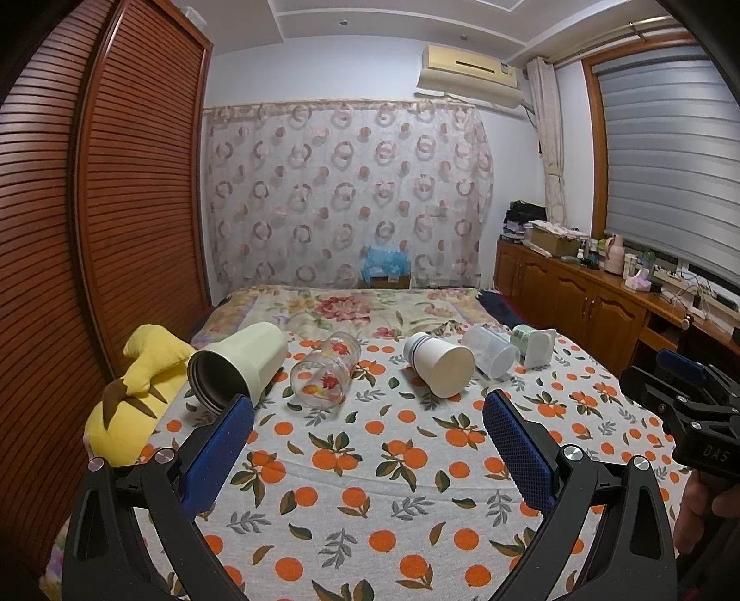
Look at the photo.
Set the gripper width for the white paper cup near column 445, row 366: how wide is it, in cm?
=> Around 5.8 cm across.
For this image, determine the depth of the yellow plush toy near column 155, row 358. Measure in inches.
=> Roughly 18.6 in.
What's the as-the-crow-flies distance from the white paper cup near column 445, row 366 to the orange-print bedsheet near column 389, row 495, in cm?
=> I get 16.7 cm.
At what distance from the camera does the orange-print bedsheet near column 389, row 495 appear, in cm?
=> I'd estimate 21.4 cm.
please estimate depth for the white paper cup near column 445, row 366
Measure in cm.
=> About 32.7 cm from the camera.
